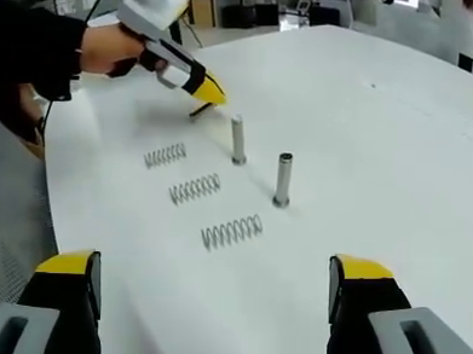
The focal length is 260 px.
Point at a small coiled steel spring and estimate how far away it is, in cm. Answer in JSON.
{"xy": [173, 152], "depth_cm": 32.6}
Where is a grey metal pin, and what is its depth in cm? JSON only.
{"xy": [281, 198], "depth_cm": 23.4}
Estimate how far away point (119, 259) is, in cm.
20.5
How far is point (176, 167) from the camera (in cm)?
30.3
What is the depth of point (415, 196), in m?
0.214
